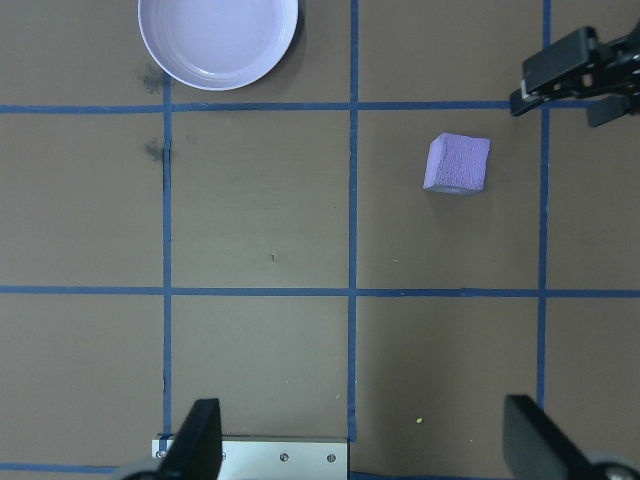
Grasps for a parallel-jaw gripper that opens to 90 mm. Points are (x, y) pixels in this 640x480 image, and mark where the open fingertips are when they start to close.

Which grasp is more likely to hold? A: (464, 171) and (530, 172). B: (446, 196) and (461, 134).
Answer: B

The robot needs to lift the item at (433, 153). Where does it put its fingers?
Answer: [[422, 161], [487, 169]]

